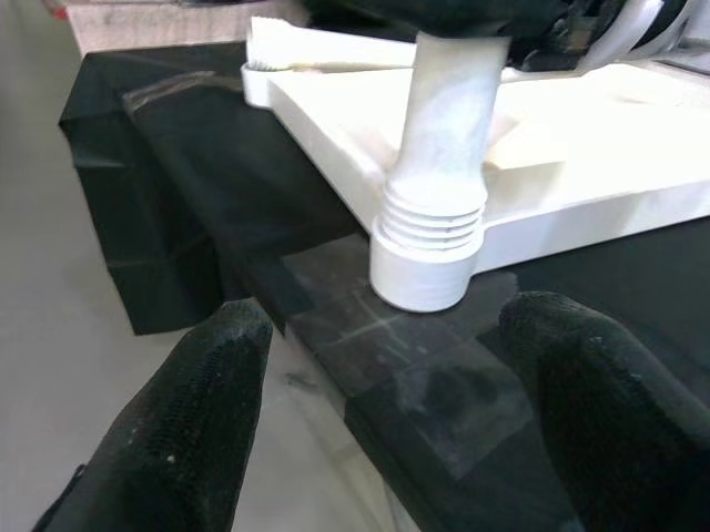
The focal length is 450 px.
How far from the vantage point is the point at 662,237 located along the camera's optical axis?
1.050 ft

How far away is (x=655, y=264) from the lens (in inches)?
11.55

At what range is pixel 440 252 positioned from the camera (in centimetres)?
22.7

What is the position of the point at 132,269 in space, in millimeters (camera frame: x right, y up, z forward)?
(-458, -10, 911)

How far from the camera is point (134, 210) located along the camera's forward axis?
2.740 feet

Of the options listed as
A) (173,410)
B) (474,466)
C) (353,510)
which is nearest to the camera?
(173,410)

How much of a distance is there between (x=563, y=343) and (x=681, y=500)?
0.028 m

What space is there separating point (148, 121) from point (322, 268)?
0.309 metres

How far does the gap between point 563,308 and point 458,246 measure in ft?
0.464

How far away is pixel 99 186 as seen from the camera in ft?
2.702

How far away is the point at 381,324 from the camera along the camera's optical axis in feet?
0.791

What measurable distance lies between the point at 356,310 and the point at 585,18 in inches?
6.60

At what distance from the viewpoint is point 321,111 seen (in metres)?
0.388

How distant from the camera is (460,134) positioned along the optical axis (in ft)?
0.643

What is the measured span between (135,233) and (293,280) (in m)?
0.711

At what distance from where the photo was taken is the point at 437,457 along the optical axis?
181 mm

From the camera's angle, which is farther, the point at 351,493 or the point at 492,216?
the point at 351,493

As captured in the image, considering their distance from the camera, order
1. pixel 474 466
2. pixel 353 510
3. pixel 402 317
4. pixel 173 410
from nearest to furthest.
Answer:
pixel 173 410 → pixel 474 466 → pixel 402 317 → pixel 353 510

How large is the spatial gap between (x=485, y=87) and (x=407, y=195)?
5.9 centimetres

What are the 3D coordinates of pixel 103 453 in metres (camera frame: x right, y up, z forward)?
(-0.035, -0.026, 0.061)

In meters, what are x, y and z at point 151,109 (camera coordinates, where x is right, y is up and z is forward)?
(-0.227, 0.170, 0.492)

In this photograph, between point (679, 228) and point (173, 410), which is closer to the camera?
point (173, 410)
